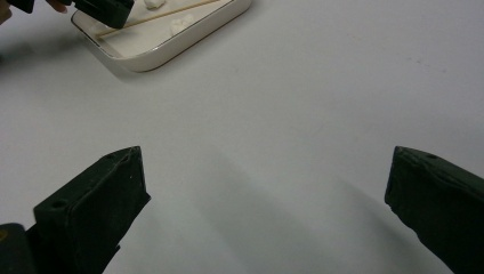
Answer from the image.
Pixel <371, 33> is 0.0 inches above the table.
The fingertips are 0.6 inches off the table.
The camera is 4.4 inches above the table.
